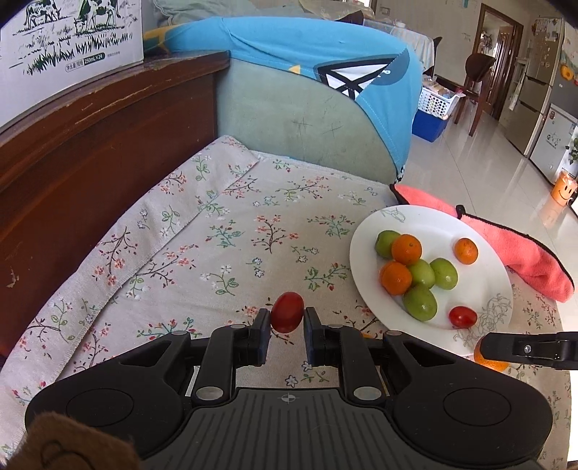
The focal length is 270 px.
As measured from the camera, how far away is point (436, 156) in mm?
1349

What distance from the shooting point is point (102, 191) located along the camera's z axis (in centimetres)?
21.9

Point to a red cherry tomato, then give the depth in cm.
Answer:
[287, 311], 14.1 cm

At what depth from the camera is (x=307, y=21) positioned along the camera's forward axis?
284 millimetres

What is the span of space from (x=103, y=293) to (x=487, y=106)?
5.284 metres

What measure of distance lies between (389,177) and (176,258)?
34.2cm

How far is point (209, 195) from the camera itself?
33.8 centimetres

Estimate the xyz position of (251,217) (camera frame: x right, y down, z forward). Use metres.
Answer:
(-0.045, -0.038, 0.315)

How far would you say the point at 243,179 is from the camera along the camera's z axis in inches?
15.10

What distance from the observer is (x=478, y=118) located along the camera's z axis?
1.720 metres

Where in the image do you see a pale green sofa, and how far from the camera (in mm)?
(289, 123), 392 mm

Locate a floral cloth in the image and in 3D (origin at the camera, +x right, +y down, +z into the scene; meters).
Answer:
[231,231], at (-0.065, -0.021, 0.297)

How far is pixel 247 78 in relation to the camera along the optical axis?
35.5cm

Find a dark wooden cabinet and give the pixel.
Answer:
(90, 144)

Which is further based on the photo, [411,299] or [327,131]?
[327,131]

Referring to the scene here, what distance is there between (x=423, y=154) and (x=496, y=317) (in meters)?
1.388

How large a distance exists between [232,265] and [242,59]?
318mm

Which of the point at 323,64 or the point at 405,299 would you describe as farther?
the point at 323,64

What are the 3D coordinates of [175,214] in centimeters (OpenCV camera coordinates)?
(-13.0, -4.1, 28.8)

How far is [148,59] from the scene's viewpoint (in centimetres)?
28.5
